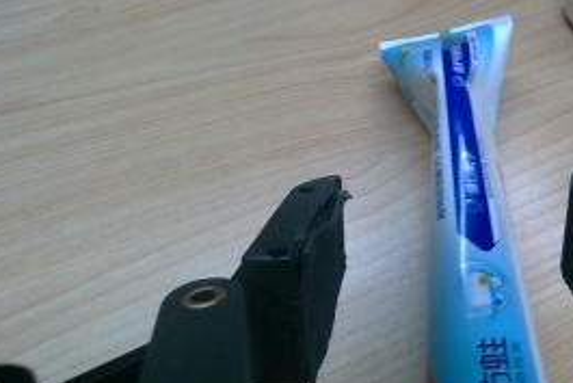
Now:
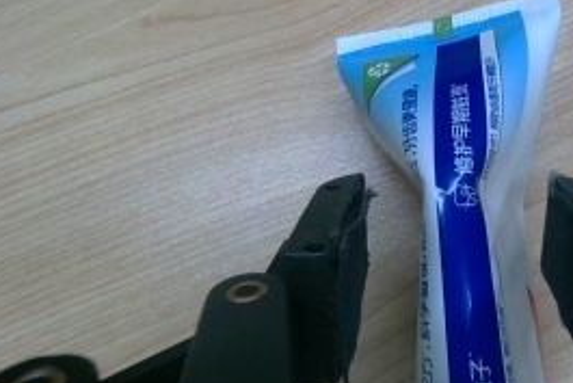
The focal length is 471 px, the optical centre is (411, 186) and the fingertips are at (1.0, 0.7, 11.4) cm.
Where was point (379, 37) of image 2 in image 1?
[406, 41]
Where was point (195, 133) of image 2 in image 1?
[279, 99]
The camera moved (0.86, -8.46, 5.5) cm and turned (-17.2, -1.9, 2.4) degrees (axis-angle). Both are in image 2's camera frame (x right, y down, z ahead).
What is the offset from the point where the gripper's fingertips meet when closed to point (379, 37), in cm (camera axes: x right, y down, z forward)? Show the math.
Match in image 1: (406, 41)
Lens distortion: small
Corrected for the turn = (406, 41) rotated by (17.2, 1.9, -2.4) degrees = (412, -135)
Shift in y = -135 − 37 = -172 px
Pixels from centre = -135 − 186 = -321 px
Depth = (focal length × move down − pixels from centre × move ahead) / shift = (471 × (-8.46) − (-321) × 5.5) / (-172) = (-3984.66 − (-1765.5)) / (-172) = -2219.16 / (-172) = 12.9 cm
Right of the camera = (x − centre x) × depth / focal length = (379 − 411) × 12.9 / 471 = -0.9 cm
Down from the camera = (y − centre y) × depth / focal length = (37 − 186) × 12.9 / 471 = -4.1 cm
From the fingertips = (right, down, depth) − fingertips = (-0.9, -4.1, 12.9) − (1.0, 0.7, 11.4) = (-1.9, -4.8, 1.5) cm
Is that point where the fingertips would close? no
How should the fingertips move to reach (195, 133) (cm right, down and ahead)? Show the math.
Match in image 1: (279, 99)
Lens distortion: small
Corrected for the turn = (279, 99) rotated by (17.2, 1.9, -2.4) degrees = (276, -53)
Shift in y = -53 − 133 = -186 px
Pixels from centre = -53 − 186 = -239 px
Depth = (focal length × move down − pixels from centre × move ahead) / shift = (471 × (-8.46) − (-239) × 5.5) / (-186) = (-3984.66 − (-1314.5)) / (-186) = -2670.16 / (-186) = 14.4 cm
Right of the camera = (x − centre x) × depth / focal length = (195 − 411) × 14.4 / 471 = -6.6 cm
Down from the camera = (y − centre y) × depth / focal length = (133 − 186) × 14.4 / 471 = -1.6 cm
From the fingertips = (right, down, depth) − fingertips = (-6.6, -1.6, 14.4) − (1.0, 0.7, 11.4) = (-7.6, -2.3, 3.0) cm
Is that point where the fingertips would close? no
